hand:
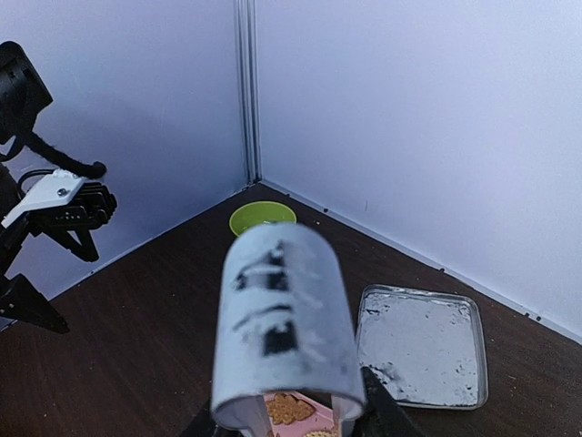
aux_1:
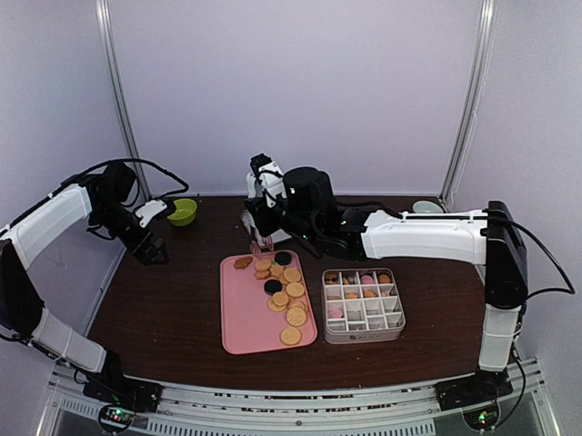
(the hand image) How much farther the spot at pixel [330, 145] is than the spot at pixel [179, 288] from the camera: 0.121 metres.
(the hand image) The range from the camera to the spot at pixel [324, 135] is 0.576 metres.
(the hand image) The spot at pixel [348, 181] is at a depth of 0.589 metres.
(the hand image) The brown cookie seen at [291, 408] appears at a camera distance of 0.298 metres.
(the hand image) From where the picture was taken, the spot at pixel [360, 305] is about 0.432 metres away.
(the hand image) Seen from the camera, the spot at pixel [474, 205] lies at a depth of 0.431 metres.
